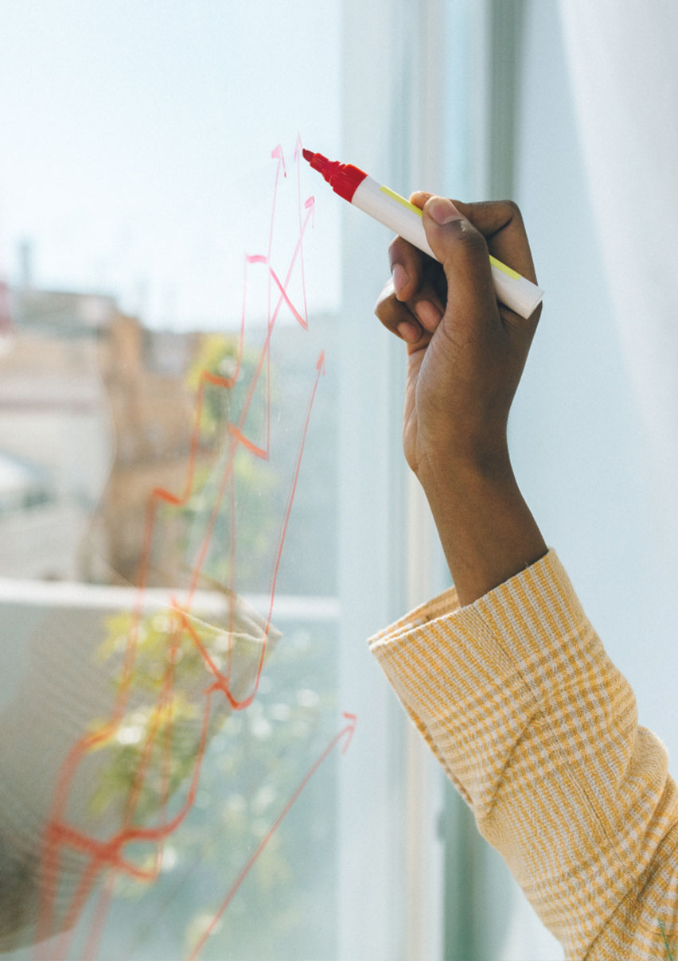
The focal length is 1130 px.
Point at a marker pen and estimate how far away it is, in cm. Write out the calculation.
Location: (414, 225)
Edges: (303, 152), (538, 304)
Size in the image = √((538 − 303)² + (304 − 152)²) = 280 px
True size ≈ 12.5 cm
Distance from the camera = focal length × true size / size in the image = 1130 × 12.5 / 280 = 50.4 cm
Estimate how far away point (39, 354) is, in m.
0.39
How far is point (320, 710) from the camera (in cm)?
64.0
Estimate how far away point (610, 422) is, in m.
0.72
